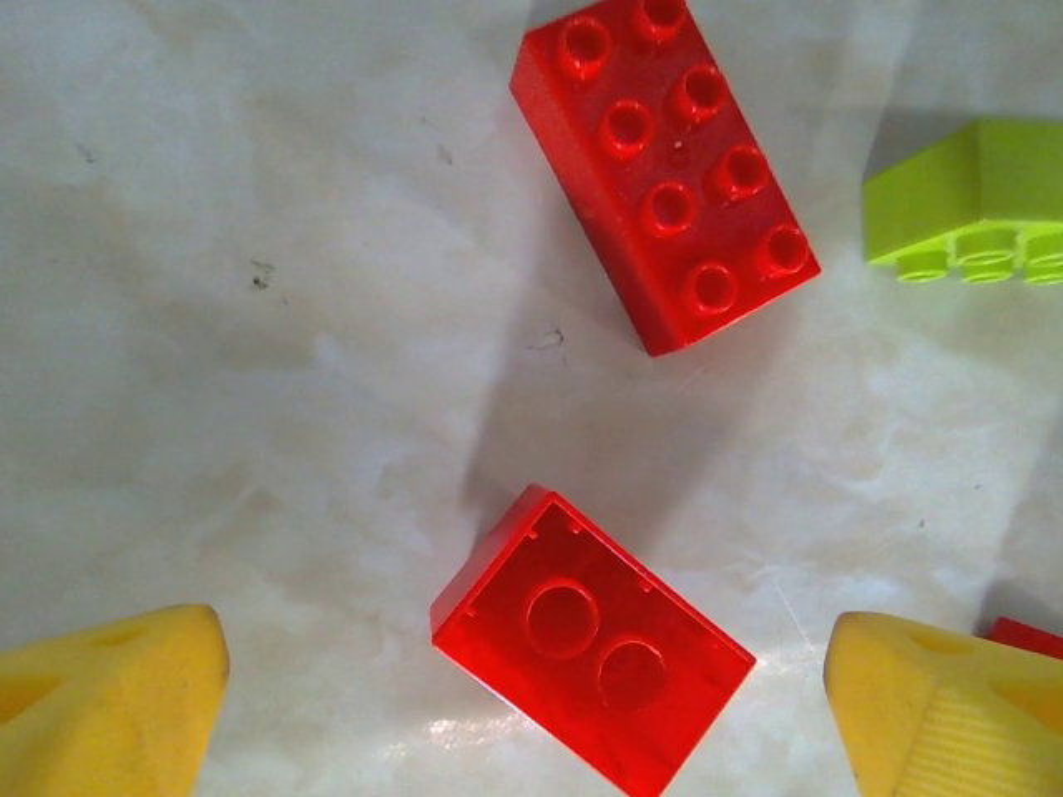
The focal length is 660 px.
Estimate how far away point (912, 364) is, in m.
0.146
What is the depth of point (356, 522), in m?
0.126
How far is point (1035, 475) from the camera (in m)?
0.150
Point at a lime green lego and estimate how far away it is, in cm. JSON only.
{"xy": [972, 206], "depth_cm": 11.7}
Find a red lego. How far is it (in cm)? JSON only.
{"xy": [552, 615], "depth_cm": 11.2}
